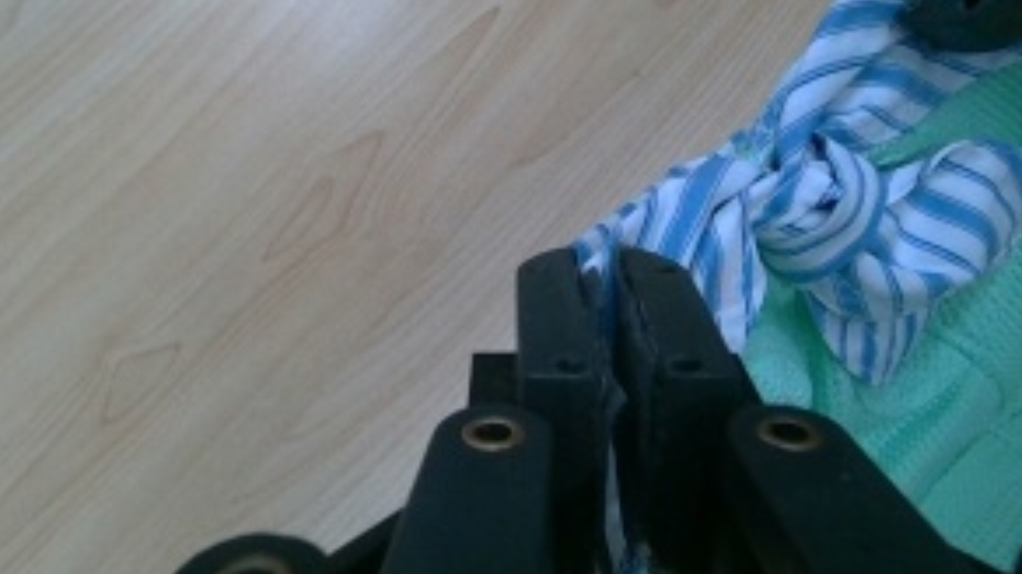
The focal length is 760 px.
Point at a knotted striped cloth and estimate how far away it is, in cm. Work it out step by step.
Location: (876, 239)
Endpoints: (770, 101), (951, 291)
Span in pixels = sqrt((951 - 770)^2 + (291 - 101)^2) = 262 px
Physical span ≈ 4.9 cm
Distance = focal length * physical span / span in pixels = 760 * 4.9 / 262 = 14.2 cm
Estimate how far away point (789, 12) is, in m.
0.288
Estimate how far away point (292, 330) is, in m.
0.238
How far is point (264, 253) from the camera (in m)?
0.251
